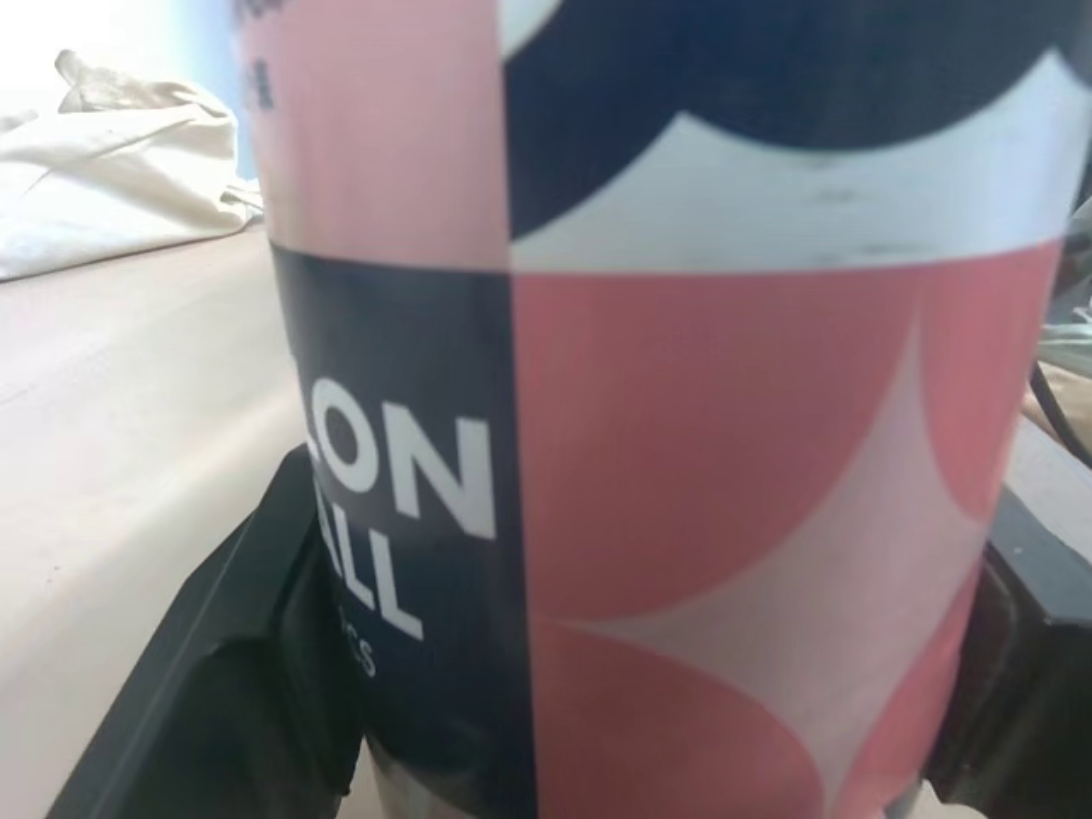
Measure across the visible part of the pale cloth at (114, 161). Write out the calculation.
Actual span ≈ 12.9 cm
Edge pixels: (95, 68), (133, 252)
Span in pixels = √((133 - 95)² + (252 - 68)²) = 188 px
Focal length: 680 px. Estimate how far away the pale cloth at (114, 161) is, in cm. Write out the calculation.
Depth = focal length · actual span / span in pixels = 680 · 12.9 / 188 = 46.7 cm
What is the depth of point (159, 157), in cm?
49.0
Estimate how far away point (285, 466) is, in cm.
7.7
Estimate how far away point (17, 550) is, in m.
0.16
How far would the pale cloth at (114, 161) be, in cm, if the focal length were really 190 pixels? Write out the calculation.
Depth = focal length · actual span / span in pixels = 190 · 12.9 / 188 = 13.0 cm
